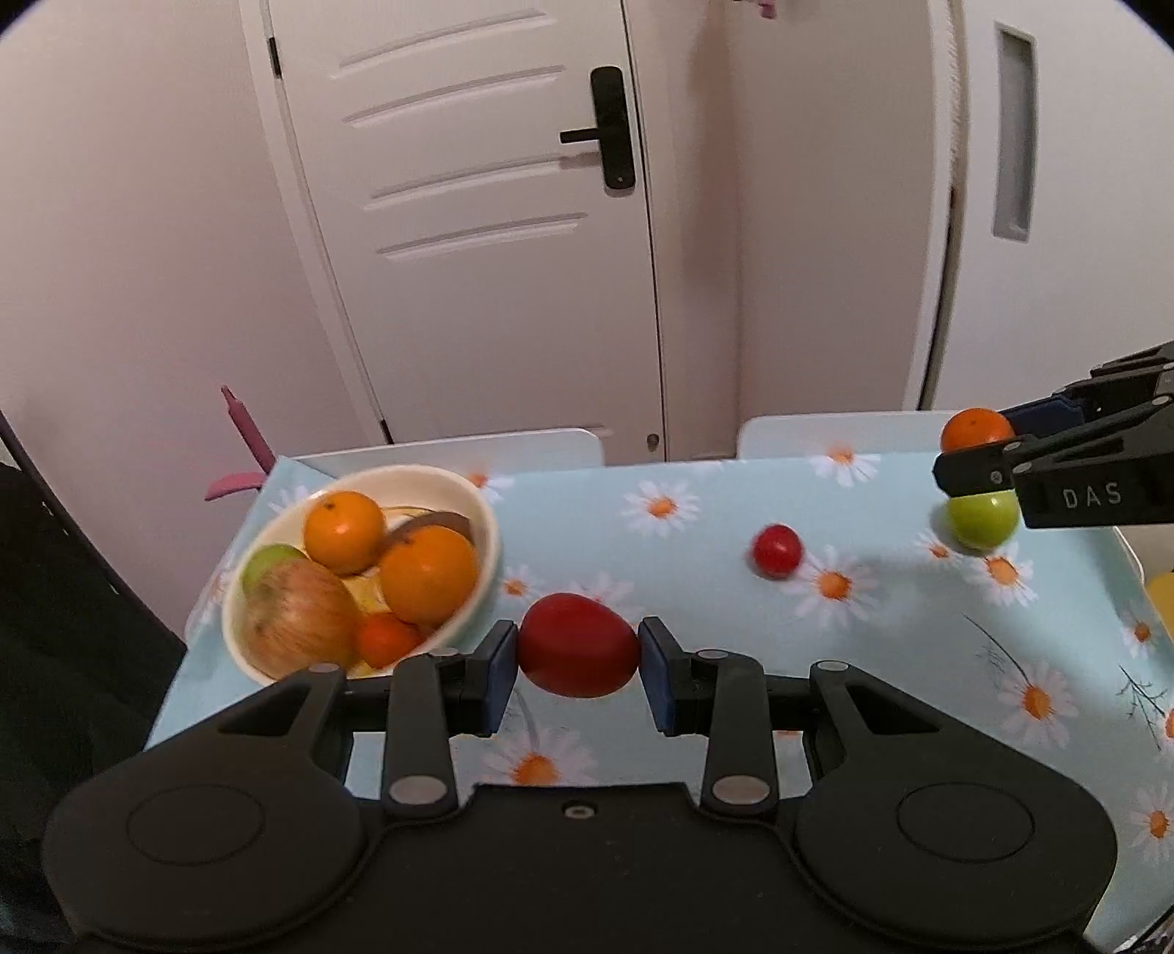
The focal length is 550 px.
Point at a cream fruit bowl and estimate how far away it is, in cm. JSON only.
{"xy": [485, 522], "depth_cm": 35.2}
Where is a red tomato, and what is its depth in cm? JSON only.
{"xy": [577, 646], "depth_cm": 14.1}
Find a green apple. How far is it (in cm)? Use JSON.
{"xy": [980, 519], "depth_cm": 29.2}
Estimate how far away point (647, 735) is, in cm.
26.5
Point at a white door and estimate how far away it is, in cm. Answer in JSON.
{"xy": [470, 221], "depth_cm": 109.5}
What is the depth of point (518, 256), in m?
1.152
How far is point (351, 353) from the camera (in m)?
1.319
